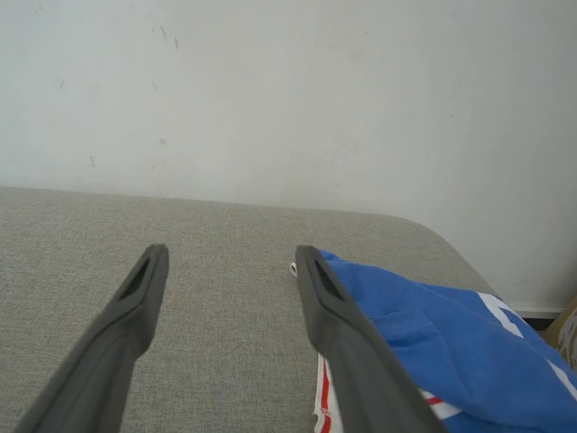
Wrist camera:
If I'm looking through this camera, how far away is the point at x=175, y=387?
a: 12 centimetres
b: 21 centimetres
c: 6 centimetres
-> b: 21 centimetres
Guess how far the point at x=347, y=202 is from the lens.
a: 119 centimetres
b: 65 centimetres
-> b: 65 centimetres
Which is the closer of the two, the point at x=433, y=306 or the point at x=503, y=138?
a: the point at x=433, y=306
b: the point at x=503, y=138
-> a: the point at x=433, y=306
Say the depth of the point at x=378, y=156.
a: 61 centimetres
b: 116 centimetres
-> a: 61 centimetres
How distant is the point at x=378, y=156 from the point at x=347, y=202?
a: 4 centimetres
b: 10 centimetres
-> b: 10 centimetres
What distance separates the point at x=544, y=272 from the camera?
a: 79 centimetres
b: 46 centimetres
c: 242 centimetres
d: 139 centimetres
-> a: 79 centimetres
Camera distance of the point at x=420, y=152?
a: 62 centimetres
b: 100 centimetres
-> a: 62 centimetres
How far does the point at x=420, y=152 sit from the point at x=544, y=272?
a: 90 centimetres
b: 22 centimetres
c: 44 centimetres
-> c: 44 centimetres
